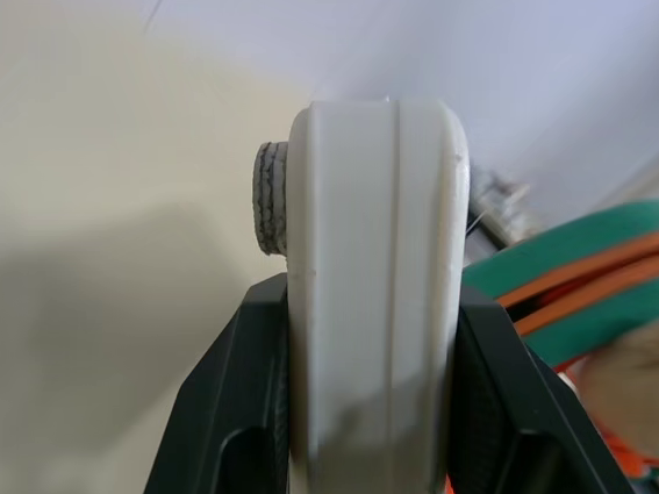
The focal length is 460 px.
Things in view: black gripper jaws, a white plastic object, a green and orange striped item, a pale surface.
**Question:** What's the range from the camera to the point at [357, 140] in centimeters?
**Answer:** 7.1

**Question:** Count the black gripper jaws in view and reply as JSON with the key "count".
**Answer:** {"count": 2}

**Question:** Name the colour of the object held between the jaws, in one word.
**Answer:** White

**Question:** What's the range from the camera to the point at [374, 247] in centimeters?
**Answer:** 6.9

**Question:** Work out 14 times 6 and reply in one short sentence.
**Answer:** 14 times 6 is 84.

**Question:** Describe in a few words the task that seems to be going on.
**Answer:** Gripping and holding a plastic object

